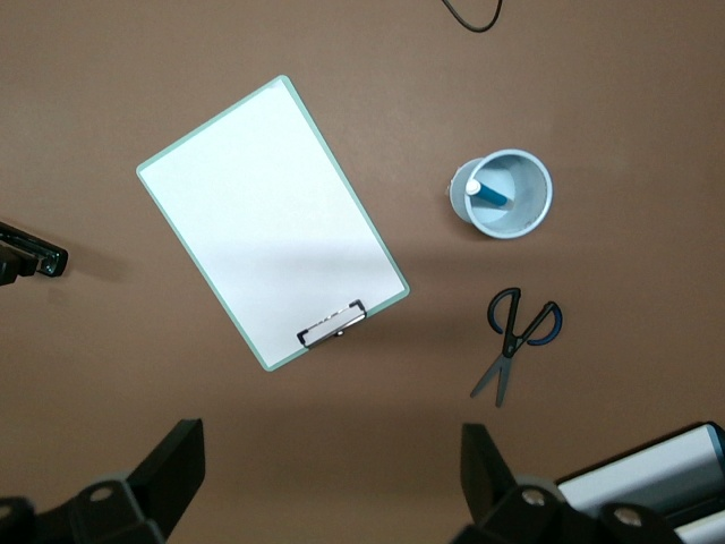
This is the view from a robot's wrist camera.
State the lateral offset of the blue marker with respect to the gripper tips. Answer: right by 12.3 cm
Wrist camera view: which way, up or down, to aim the gripper at the clipboard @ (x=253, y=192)? Answer: up
What lateral correction lines the TCP up with the clipboard? Answer: left by 12.4 cm
From the wrist camera's point of view, how high or low is the blue marker relative to the gripper's aim? Answer: up by 11.0 cm
Measured only along the gripper's pointing direction, how far away from the fingertips is the clipboard? Answer: roughly 39.7 cm
What's the approach distance from the fingertips to the blue marker? Answer: roughly 27.6 cm
